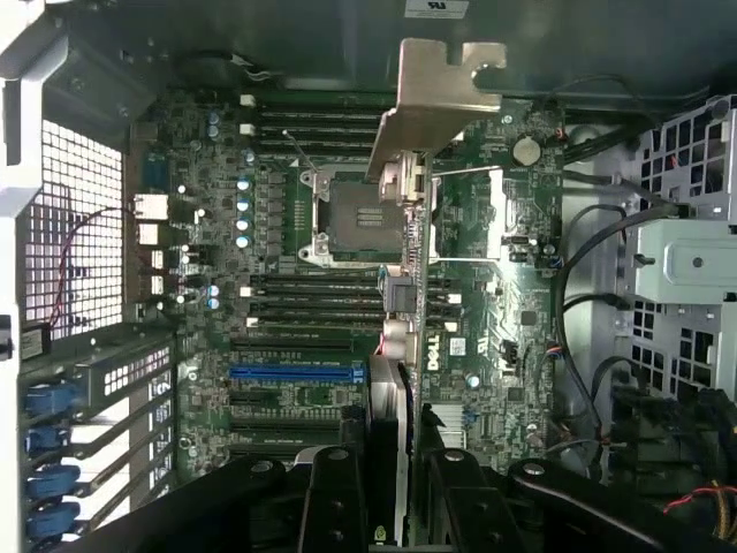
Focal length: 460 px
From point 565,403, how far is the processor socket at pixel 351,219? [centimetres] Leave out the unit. 21.6
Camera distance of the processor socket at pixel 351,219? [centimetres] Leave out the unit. 33.2
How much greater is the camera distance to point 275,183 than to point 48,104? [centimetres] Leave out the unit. 11.4
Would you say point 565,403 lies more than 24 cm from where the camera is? Yes
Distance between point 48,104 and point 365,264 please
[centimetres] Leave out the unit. 20.6
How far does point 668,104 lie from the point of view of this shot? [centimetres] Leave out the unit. 32.6
